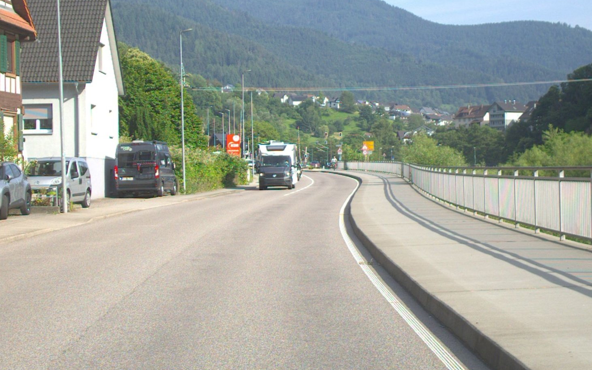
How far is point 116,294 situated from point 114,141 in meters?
45.6

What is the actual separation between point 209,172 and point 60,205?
1299 inches

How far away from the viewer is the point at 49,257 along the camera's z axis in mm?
23144

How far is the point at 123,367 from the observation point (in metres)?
10.6

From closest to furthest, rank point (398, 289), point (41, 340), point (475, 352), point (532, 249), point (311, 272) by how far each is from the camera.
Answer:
point (475, 352) → point (41, 340) → point (398, 289) → point (311, 272) → point (532, 249)

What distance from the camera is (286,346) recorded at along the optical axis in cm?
1198

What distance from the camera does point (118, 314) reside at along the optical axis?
14.6m

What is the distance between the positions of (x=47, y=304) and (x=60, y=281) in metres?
3.01

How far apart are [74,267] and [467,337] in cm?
1003

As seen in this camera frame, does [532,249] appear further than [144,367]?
Yes

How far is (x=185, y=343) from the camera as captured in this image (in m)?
12.2

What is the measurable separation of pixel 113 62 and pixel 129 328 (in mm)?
50674

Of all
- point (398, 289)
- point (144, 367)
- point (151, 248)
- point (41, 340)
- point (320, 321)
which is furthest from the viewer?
point (151, 248)

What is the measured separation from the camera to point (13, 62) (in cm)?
4450

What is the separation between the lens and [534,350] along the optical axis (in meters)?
10.2

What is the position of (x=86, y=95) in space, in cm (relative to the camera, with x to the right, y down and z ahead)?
(-876, -369, 5789)

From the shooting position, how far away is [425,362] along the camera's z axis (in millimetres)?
11041

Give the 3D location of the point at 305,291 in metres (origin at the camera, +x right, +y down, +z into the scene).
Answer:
(0.12, 1.31, 17.30)

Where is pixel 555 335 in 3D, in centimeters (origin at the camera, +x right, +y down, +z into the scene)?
(207, 119, 1112)

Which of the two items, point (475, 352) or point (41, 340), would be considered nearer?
point (475, 352)

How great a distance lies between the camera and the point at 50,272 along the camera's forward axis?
2010cm

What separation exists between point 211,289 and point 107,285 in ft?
4.76

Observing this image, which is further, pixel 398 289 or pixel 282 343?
pixel 398 289
